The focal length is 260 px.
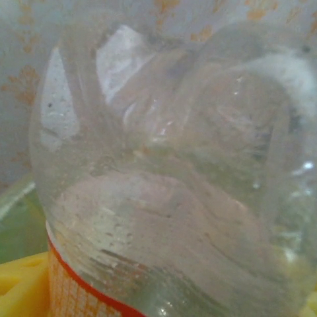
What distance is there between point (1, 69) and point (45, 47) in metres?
0.051

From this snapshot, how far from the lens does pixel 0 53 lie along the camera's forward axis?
0.807 feet

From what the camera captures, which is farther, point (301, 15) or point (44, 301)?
point (301, 15)

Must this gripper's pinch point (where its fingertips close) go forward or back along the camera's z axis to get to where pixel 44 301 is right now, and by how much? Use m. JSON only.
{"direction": "back", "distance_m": 0.022}

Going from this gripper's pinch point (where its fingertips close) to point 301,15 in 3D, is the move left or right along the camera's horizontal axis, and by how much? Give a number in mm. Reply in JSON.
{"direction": "right", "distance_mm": 214}

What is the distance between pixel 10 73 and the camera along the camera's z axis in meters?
0.266

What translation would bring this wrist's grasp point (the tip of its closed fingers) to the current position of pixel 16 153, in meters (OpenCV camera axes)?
(-0.197, -0.043, 0.261)

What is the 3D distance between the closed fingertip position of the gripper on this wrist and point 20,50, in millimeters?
254

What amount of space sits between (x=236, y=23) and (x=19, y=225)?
0.353 metres

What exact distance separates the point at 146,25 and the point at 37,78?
137mm

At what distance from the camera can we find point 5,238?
0.453ft

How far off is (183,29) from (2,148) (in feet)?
0.924

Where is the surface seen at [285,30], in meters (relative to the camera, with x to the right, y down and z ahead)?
(0.193, -0.194, 0.404)

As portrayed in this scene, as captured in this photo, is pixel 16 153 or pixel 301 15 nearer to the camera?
pixel 16 153

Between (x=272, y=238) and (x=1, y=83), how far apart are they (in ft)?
0.962

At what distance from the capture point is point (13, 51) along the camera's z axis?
251 millimetres

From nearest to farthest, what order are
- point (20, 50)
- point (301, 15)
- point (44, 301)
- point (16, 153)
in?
point (44, 301)
point (20, 50)
point (16, 153)
point (301, 15)

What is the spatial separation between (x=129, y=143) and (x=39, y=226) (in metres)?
0.081

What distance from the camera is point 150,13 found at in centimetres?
28.5

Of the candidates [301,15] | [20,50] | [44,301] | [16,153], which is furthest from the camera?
[301,15]

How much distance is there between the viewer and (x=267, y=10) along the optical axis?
14.04 inches

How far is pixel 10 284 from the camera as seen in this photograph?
68mm

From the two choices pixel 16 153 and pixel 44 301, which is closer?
pixel 44 301

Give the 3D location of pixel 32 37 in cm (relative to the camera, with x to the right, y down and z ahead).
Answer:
(-12.5, -12.0, 24.9)

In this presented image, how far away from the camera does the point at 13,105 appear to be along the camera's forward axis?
297 millimetres

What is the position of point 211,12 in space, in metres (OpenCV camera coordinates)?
(0.065, -0.178, 0.320)

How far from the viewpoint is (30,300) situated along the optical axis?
6.4 cm
